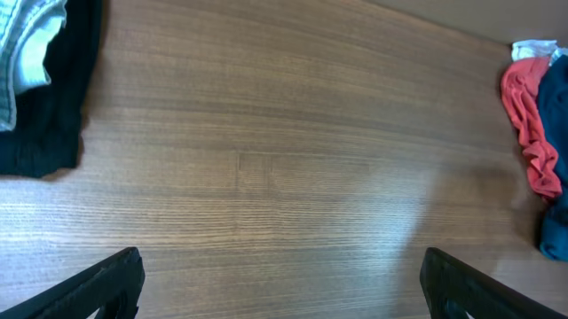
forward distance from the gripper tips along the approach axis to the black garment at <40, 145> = 5.8 in
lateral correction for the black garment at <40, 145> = left: 8.0 in
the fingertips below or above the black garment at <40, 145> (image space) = below
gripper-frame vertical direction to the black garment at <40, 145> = down
